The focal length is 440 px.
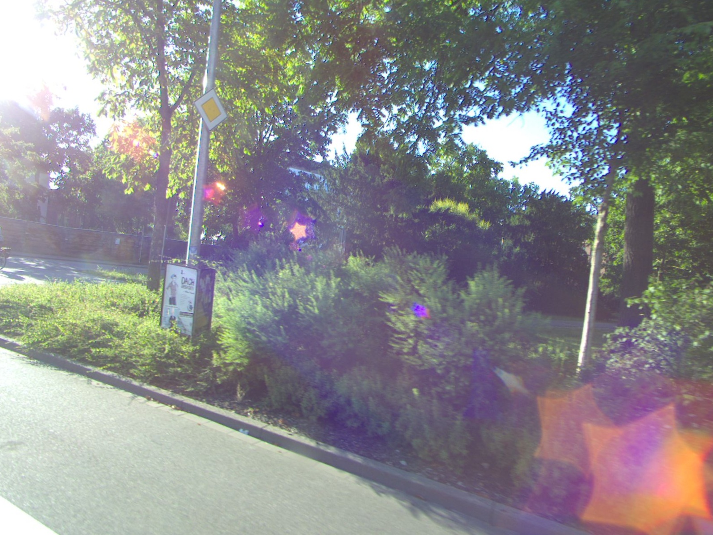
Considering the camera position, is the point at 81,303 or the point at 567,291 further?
the point at 567,291

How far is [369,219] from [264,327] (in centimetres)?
1993

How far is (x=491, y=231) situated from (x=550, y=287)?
19.7 feet

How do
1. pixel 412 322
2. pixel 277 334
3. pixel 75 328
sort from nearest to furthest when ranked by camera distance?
pixel 412 322 → pixel 277 334 → pixel 75 328

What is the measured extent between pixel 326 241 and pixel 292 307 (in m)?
19.9

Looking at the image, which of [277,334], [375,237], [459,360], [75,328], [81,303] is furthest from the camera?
[375,237]

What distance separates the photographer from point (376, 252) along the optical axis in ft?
76.5

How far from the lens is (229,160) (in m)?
10.3

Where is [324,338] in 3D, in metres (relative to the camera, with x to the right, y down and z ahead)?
(-0.34, 0.73, 4.68)

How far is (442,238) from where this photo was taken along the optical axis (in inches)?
1152

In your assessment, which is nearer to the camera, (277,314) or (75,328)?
(277,314)

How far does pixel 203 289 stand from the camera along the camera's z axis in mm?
5869

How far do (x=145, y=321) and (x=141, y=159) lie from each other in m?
3.90

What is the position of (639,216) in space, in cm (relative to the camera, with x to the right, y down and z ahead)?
(708, -123, 1135)

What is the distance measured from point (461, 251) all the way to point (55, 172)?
4768cm

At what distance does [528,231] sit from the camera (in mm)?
38509

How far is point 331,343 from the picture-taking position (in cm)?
436

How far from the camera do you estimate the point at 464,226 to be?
87.9 ft

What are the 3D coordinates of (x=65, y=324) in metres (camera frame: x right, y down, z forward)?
(-4.01, 0.76, 5.89)

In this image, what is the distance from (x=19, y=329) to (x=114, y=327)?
4.85 ft

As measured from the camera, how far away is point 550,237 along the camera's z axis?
118 ft

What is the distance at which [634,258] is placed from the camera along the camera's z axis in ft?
37.6

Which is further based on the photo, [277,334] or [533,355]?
[277,334]
